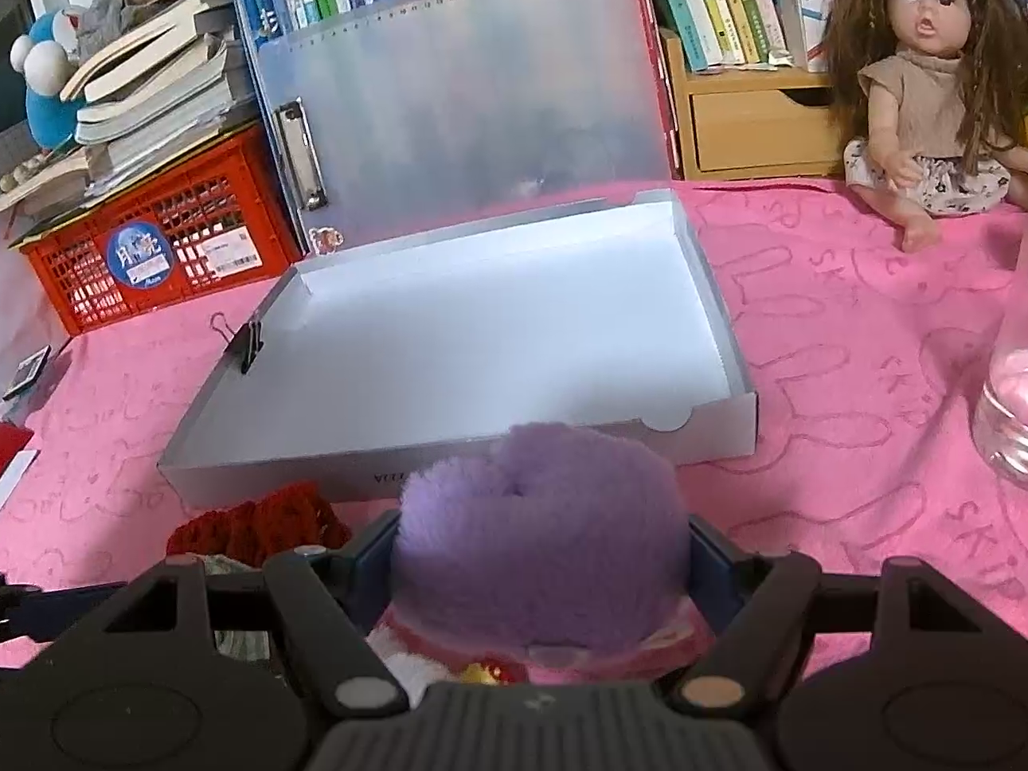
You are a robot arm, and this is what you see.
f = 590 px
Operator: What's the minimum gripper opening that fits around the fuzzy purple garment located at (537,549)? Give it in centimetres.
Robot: ~6.0 cm
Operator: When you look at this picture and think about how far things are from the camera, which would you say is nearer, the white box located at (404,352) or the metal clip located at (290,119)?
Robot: the white box
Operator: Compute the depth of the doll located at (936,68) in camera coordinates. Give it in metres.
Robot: ~0.322 m
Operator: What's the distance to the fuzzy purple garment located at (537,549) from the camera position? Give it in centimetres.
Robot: ~11.2 cm
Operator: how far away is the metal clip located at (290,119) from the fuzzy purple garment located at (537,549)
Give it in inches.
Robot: ~18.1 in
